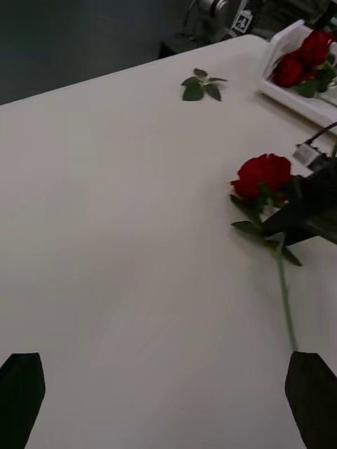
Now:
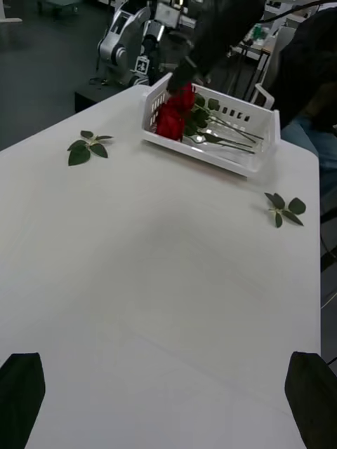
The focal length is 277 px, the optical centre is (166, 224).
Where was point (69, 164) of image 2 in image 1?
[183, 99]
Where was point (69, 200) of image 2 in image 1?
[184, 134]
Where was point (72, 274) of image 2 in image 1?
[187, 207]
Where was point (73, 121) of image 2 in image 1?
[186, 57]
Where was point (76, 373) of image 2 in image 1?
[191, 305]
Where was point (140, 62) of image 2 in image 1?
[241, 17]
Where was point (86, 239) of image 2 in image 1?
[200, 176]
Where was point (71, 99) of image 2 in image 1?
[154, 51]
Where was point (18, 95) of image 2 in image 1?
[104, 38]
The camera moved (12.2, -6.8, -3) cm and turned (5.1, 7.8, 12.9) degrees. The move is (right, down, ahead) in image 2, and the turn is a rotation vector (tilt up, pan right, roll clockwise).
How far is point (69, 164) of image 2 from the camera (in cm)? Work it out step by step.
Match in image 1: (183, 99)
Lens distortion: small
Without the rotation = (183, 99) rotated by (-5.1, -7.8, -12.9) degrees = (121, 130)
Parallax in x = 121 - 69 = 52 px
Pixels from centre = 121 - 166 = -45 px
Depth = (focal length * move right - pixels from centre * move ahead) / parallax = (277 * 12.2 - (-45) * (-3)) / 52 = (3379.4 - 135) / 52 = 3244.4 / 52 = 62.4 cm
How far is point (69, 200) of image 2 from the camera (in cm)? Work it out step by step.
Match in image 1: (184, 134)
Lens distortion: small
Without the rotation = (184, 134) rotated by (-5.1, -7.8, -12.9) degrees = (129, 163)
Parallax in x = 129 - 69 = 60 px
Pixels from centre = 129 - 166 = -37 px
Depth = (focal length * move right - pixels from centre * move ahead) / parallax = (277 * 12.2 - (-37) * (-3)) / 60 = (3379.4 - 111) / 60 = 3268.4 / 60 = 54.5 cm
